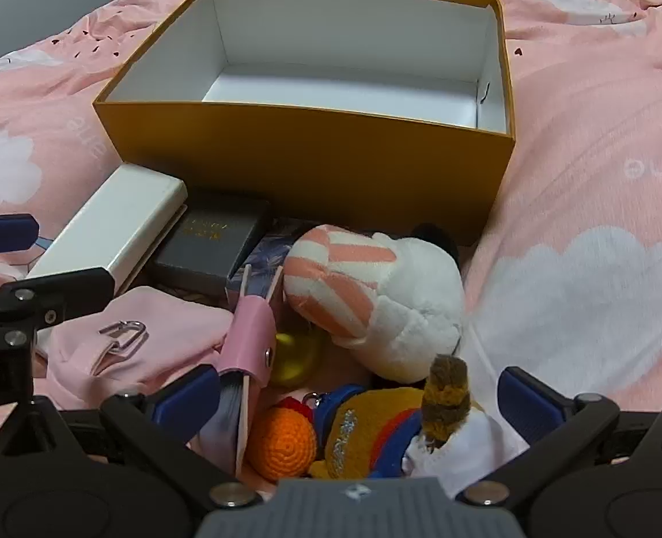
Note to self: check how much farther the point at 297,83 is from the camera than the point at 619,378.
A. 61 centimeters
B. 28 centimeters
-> B
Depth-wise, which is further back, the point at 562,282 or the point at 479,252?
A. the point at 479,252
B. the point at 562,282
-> A
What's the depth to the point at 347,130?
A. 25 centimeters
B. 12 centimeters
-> A
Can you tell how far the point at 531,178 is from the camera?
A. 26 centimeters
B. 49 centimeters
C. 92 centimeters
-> A
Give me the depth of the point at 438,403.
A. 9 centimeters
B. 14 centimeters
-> B
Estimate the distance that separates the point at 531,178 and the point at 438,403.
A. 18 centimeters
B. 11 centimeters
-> A
